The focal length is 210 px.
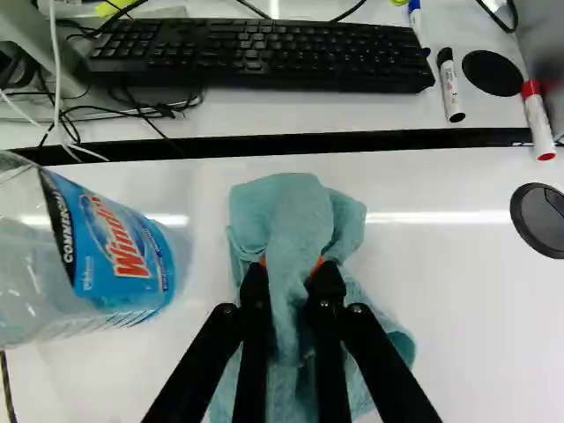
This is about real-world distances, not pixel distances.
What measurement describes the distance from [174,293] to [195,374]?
0.137m

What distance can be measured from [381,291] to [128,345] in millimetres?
245

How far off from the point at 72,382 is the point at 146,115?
0.291 metres

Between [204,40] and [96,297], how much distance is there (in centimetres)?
31.5

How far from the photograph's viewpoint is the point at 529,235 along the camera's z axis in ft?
0.721

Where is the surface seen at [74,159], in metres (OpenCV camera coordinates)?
(-0.272, -0.076, 0.261)

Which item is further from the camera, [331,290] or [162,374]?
[162,374]

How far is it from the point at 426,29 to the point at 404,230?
0.330 m

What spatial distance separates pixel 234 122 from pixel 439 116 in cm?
26.0

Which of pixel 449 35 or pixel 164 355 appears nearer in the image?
pixel 164 355

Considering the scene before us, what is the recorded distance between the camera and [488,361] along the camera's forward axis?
18.6cm

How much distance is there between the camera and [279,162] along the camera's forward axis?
25.2 centimetres

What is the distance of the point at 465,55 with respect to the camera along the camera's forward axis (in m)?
0.296

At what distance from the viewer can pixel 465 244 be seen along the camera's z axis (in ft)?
0.722

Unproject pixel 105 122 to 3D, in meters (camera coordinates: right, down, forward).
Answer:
(-0.236, -0.124, 0.266)

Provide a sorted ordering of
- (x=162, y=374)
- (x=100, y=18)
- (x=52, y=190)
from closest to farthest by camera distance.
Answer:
(x=52, y=190) → (x=162, y=374) → (x=100, y=18)

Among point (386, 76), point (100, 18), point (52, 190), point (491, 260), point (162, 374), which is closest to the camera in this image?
point (52, 190)

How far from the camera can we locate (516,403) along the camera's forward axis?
0.572ft

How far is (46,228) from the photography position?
0.104 metres

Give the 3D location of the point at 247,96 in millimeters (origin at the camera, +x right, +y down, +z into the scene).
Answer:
(-55, -162, 277)

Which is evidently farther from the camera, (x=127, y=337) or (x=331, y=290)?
(x=127, y=337)

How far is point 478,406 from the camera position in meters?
0.175

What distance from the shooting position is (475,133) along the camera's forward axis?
0.261 meters
